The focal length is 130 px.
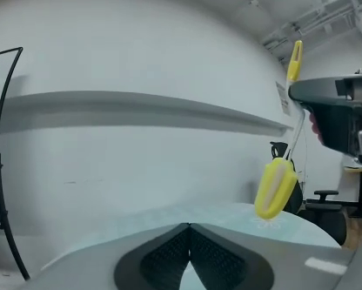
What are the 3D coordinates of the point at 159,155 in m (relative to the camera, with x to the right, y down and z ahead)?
(-0.159, 0.076, 0.973)

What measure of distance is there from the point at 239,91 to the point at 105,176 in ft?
4.77

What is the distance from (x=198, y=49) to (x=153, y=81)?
67.5cm

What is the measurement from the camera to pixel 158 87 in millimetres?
887

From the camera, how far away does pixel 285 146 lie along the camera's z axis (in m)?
1.09

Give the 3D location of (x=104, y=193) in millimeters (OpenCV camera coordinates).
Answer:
(-501, 306, 762)

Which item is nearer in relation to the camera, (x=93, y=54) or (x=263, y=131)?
(x=93, y=54)

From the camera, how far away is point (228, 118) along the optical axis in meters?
1.38

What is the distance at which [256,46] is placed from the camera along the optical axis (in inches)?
73.85

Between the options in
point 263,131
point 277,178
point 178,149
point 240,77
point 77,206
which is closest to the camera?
point 277,178

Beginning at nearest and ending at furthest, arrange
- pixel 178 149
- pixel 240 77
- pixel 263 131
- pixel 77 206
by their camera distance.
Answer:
pixel 77 206 → pixel 178 149 → pixel 240 77 → pixel 263 131

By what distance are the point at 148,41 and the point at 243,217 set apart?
1377 millimetres

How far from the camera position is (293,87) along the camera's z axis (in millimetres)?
146

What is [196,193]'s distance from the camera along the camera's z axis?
104.2 cm

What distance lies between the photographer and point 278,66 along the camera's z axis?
2.22 meters

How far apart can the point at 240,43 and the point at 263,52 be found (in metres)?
0.81

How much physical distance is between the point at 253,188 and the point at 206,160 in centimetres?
78.9

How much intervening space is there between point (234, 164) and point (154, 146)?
849 millimetres

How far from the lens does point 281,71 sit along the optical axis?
2.29 m

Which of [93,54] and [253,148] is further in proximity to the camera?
[253,148]

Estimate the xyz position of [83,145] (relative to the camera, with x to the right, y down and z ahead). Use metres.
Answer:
(-0.628, -0.012, 0.759)

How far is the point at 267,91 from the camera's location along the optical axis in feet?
5.46

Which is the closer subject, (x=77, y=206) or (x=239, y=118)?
(x=77, y=206)
